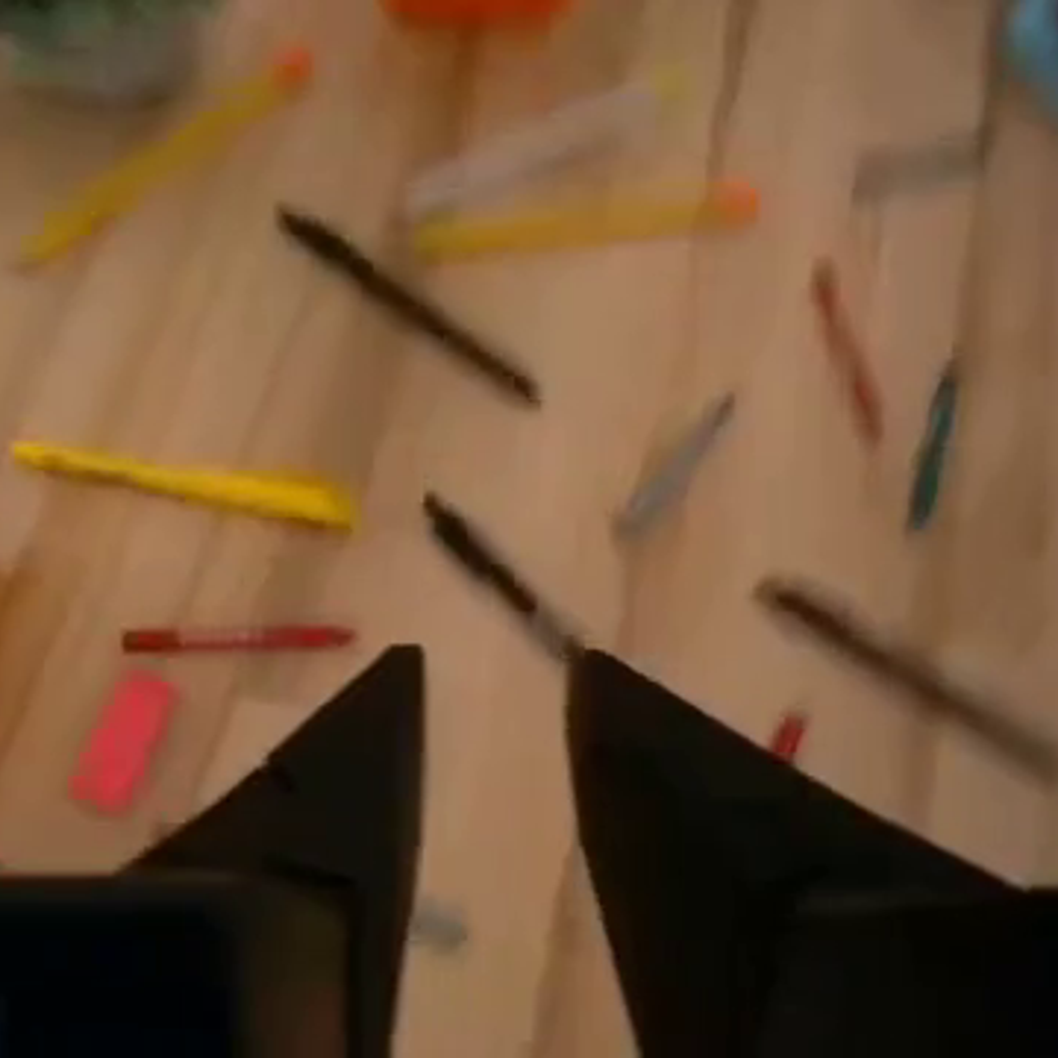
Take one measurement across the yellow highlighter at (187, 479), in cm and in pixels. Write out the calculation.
Actual size ≈ 13.5 cm
Opposite edges: (12, 448), (353, 510)
Size in pixels = sqrt((353 - 12)^2 + (510 - 448)^2) = 347 px
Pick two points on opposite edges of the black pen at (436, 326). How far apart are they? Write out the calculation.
Actual size ≈ 14.5 cm
Opposite edges: (279, 211), (540, 402)
Size in pixels = sqrt((540 - 279)^2 + (402 - 211)^2) = 323 px
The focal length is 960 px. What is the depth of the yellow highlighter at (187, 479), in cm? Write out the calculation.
Depth = focal length * actual size / size in pixels = 960 * 13.5 / 347 = 37.3 cm
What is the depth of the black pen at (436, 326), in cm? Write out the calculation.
Depth = focal length * actual size / size in pixels = 960 * 14.5 / 323 = 43.1 cm
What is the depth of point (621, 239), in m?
0.449
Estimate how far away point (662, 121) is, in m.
0.476
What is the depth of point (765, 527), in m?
0.408
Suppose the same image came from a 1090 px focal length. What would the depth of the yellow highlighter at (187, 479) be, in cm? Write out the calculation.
Depth = focal length * actual size / size in pixels = 1090 * 13.5 / 347 = 42.4 cm
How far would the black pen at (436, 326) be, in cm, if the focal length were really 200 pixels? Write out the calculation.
Depth = focal length * actual size / size in pixels = 200 * 14.5 / 323 = 9.0 cm
